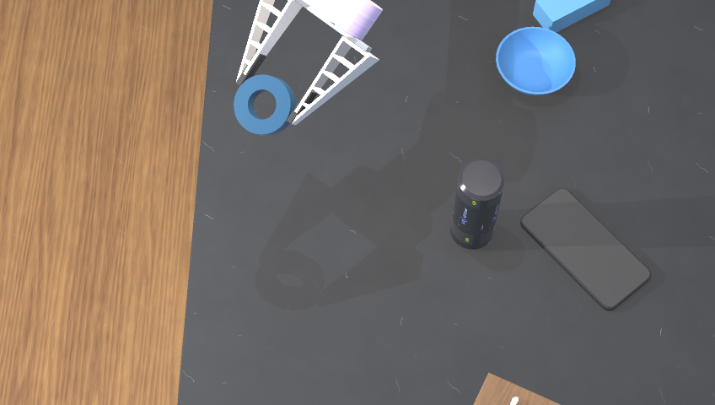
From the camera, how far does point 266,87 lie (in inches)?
71.34

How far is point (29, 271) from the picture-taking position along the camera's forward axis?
8.894 feet

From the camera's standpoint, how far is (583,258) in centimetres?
206.6

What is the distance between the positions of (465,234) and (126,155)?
3.060ft

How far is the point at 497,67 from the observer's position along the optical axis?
7.106 ft

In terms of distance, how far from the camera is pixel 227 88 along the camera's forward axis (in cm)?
217.4

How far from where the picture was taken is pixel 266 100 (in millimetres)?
2167

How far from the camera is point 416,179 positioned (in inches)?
83.46

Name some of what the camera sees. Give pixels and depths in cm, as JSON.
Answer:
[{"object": "bowl", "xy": [535, 61], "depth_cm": 220.2}, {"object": "can", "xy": [476, 204], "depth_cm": 197.0}]

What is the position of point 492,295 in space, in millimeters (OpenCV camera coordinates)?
(162, 112, 2048)

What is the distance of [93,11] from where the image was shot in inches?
116.04

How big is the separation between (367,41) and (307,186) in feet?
0.748

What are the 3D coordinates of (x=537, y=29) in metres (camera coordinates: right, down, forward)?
(0.231, -0.223, 2.195)

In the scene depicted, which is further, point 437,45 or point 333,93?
point 437,45

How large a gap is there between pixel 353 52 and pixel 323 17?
40.8cm

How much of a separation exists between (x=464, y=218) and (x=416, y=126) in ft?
0.624

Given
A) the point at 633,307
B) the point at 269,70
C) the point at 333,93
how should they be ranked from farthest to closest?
the point at 269,70
the point at 633,307
the point at 333,93

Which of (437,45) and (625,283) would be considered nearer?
(625,283)
